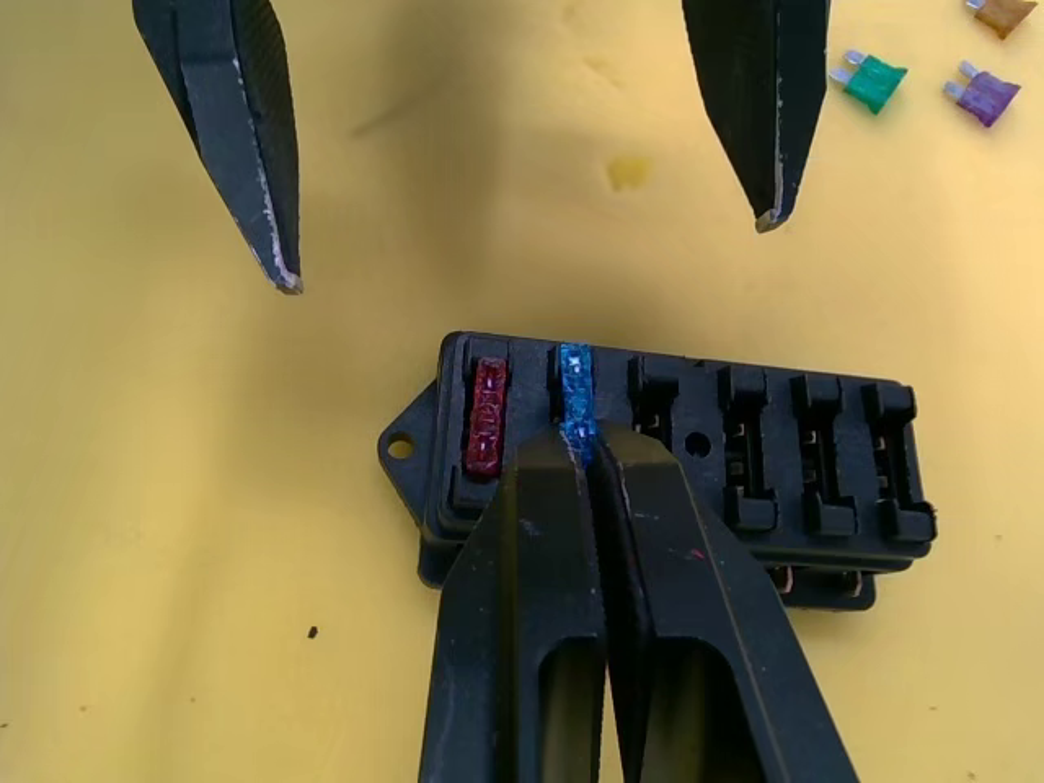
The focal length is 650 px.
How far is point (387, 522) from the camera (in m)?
0.124
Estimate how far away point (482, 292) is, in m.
0.143
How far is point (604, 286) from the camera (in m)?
0.149
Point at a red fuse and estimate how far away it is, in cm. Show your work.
Location: (486, 416)
Opposite edges: (480, 476), (493, 358)
Size in the image = sqrt((493 - 480)^2 + (476 - 358)^2) = 119 px
True size: about 2.1 cm
Depth = focal length * true size / size in the image = 650 * 2.1 / 119 = 11.5 cm
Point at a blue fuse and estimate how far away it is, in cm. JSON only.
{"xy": [571, 380], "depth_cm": 11.1}
